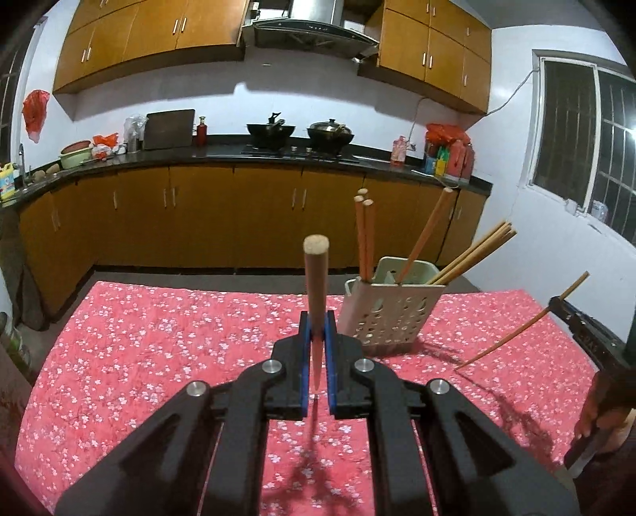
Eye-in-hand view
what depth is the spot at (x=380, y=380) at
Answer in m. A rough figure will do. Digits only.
0.07
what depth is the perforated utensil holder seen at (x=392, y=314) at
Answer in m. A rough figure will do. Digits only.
0.31
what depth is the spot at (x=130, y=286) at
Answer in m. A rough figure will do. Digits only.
0.39
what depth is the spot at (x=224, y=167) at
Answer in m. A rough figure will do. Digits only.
1.19
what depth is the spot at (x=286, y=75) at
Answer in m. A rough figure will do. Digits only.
1.43
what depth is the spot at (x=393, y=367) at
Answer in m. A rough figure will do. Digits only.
0.34
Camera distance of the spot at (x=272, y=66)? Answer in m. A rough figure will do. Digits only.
1.37
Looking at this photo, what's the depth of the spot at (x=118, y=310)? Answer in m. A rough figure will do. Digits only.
0.33
